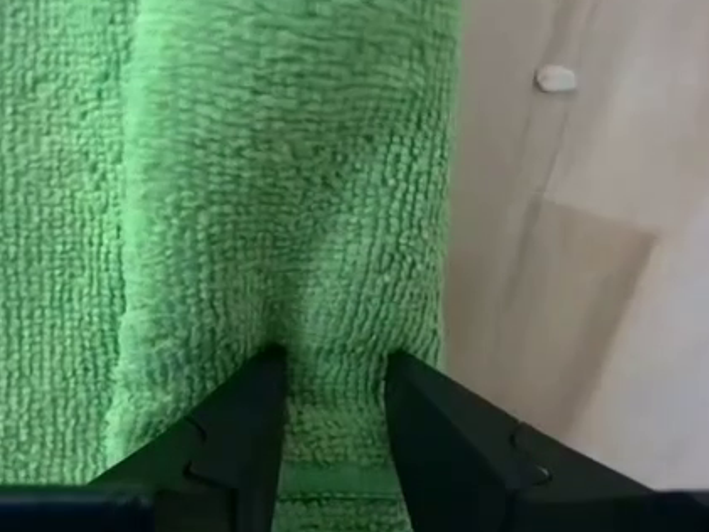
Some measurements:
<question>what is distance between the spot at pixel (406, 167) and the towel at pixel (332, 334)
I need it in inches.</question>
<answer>1.3 inches</answer>
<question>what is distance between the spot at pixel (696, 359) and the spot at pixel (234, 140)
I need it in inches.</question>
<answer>4.2 inches</answer>
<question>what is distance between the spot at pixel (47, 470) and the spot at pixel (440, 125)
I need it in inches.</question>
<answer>4.2 inches</answer>
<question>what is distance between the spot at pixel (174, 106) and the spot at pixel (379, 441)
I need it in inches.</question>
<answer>2.8 inches</answer>
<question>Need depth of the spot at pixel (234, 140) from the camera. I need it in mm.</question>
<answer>89 millimetres</answer>
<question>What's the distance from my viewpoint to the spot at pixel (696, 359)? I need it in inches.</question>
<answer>4.8 inches</answer>
